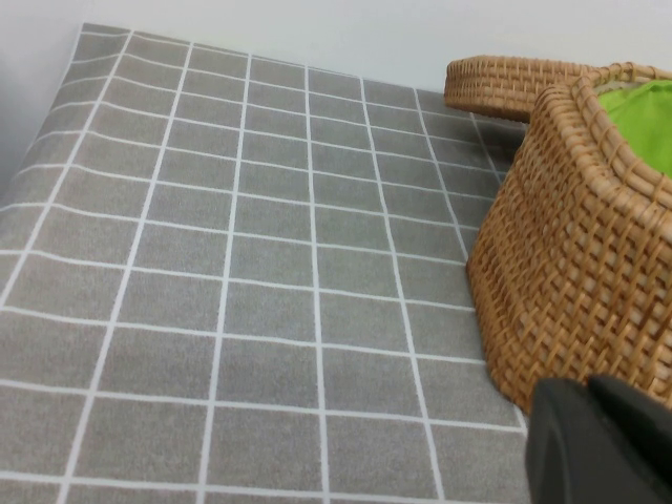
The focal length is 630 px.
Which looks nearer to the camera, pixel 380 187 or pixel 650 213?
pixel 650 213

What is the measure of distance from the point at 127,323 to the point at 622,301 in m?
0.220

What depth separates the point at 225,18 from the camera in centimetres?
56.1

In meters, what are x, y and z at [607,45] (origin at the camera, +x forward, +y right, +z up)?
(0.625, 0.269, 0.208)

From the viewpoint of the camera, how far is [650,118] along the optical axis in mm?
401

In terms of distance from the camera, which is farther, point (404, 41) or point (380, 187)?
point (404, 41)

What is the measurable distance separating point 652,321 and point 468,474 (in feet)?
0.334

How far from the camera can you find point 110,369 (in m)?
0.280

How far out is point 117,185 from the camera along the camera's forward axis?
0.385 meters

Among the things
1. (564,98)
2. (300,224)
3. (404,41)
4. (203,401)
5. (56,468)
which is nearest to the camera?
(56,468)

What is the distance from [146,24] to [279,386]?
398 mm

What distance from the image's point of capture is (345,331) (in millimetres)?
338

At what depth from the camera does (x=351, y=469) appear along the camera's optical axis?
271 mm

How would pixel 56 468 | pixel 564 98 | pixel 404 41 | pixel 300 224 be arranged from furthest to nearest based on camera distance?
pixel 404 41 → pixel 300 224 → pixel 564 98 → pixel 56 468

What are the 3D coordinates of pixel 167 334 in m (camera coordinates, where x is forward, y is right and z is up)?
(0.303, -0.079, -0.036)

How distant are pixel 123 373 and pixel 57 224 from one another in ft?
0.363

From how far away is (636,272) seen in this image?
252mm

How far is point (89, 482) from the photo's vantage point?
238mm

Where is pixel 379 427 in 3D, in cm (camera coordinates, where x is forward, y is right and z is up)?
(29.2, 2.2, -7.8)

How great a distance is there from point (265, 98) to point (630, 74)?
0.904ft

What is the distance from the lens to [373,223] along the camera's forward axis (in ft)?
1.397

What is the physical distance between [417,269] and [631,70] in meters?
0.179

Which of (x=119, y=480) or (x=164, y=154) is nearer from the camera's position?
(x=119, y=480)
